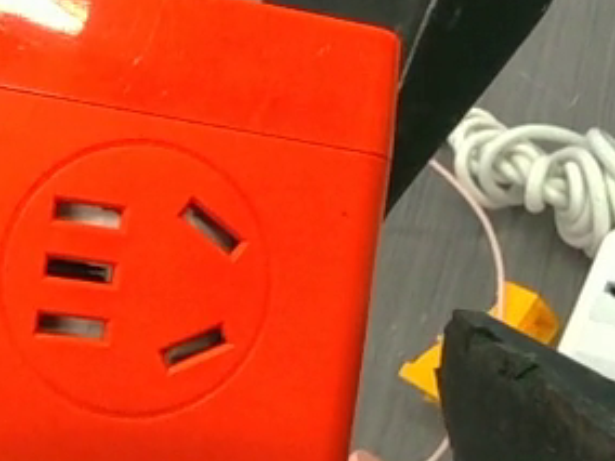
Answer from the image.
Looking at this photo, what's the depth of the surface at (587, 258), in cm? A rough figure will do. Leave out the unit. 47
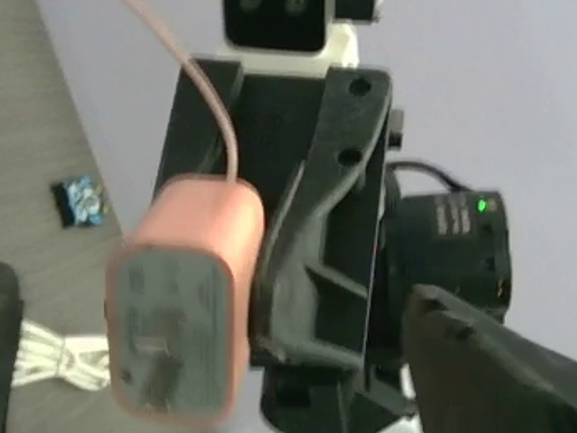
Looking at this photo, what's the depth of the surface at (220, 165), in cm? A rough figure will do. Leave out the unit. 23
